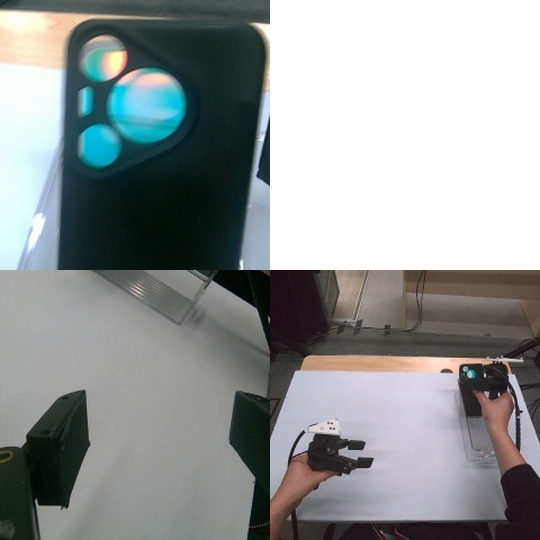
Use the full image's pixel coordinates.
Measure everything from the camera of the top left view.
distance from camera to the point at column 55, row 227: 7.6 inches
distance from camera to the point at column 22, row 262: 7.2 inches
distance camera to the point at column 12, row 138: 9.1 inches
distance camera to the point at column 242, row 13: 54.6 inches
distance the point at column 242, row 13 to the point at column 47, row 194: 55.5 inches
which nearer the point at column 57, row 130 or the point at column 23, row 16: the point at column 57, row 130
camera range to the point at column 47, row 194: 8.1 inches
